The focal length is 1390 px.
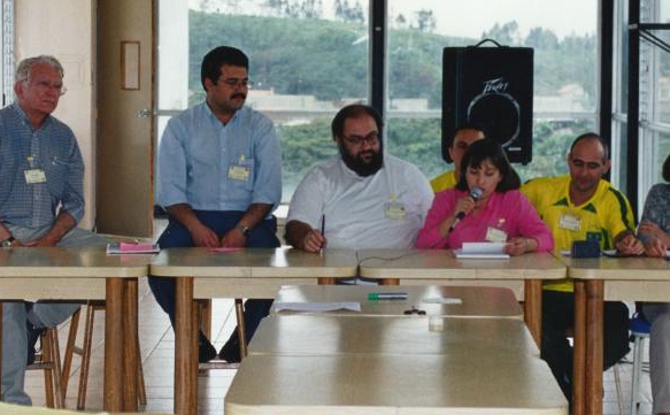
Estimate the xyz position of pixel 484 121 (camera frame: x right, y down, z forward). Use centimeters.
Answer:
(102, -59, 953)

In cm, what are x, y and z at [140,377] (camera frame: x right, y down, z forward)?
(-87, 76, 625)

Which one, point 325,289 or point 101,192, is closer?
point 325,289

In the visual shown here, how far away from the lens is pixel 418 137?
558 inches

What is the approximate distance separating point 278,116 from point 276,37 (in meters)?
0.82

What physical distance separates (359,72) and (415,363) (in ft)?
36.2

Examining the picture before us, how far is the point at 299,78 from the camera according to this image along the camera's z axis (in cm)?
1430

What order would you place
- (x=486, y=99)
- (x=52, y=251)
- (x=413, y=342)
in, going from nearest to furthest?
(x=413, y=342) < (x=52, y=251) < (x=486, y=99)

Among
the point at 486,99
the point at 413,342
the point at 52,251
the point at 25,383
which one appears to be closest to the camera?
the point at 413,342

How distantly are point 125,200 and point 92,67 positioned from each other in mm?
1307

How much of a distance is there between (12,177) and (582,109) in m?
8.93

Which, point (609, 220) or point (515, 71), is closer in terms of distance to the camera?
point (609, 220)

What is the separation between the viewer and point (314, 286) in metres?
4.71

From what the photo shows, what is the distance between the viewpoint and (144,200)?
13.2 metres

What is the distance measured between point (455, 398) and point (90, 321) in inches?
136

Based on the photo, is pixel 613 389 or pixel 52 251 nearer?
pixel 52 251

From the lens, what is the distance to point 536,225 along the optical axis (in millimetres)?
5751

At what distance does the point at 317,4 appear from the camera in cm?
1420

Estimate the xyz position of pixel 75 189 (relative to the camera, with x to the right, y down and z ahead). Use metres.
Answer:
(-1.18, -0.08, 6.33)

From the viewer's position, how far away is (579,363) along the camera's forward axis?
548cm

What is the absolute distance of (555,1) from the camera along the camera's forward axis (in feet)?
46.2

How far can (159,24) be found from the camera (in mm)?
14170

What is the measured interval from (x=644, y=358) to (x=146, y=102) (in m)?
6.80
